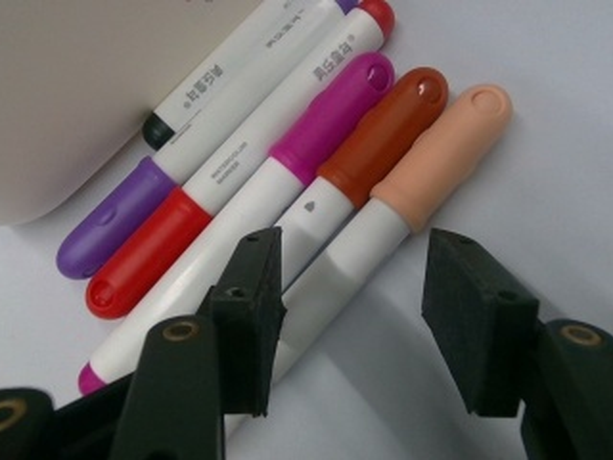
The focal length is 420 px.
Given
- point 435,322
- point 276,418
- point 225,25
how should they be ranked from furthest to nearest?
point 225,25, point 276,418, point 435,322

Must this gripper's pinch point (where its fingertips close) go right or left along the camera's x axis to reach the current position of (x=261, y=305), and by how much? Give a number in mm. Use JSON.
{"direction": "left", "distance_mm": 19}

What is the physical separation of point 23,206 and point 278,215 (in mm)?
88

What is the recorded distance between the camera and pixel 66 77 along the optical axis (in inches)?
4.58

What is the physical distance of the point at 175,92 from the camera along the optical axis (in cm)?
14.1

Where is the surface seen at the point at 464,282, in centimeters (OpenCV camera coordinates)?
(2.9, 1.0, 7.6)

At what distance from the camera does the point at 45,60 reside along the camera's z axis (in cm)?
10.9

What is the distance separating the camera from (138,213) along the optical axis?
0.432 ft

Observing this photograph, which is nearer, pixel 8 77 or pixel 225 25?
pixel 8 77

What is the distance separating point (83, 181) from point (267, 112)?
0.234 ft

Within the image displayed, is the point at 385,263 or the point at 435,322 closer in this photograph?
the point at 435,322

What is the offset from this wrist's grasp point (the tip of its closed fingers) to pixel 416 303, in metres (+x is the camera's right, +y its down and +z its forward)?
(0.020, 0.012, 0.002)

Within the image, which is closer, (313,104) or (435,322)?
(435,322)

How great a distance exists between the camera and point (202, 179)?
12.8 cm

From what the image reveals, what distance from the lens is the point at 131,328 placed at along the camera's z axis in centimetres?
12.0

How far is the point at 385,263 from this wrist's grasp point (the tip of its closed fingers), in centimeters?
1.4

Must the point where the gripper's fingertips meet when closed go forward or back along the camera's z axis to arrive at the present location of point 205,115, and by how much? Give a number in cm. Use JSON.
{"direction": "forward", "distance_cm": 2.4}

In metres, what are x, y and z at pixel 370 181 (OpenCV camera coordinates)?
(0.018, -0.014, 0.116)

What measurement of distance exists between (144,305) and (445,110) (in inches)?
4.23

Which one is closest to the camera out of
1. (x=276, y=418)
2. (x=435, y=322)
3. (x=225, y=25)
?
(x=435, y=322)

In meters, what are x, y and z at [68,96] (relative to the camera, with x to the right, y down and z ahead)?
(-0.069, -0.039, 0.121)

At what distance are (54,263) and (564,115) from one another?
0.174m

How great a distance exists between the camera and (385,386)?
0.360 ft

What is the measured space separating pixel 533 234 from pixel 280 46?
0.096 m

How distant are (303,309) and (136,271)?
0.053 m

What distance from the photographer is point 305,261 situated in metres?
0.116

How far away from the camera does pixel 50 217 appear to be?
0.155 meters
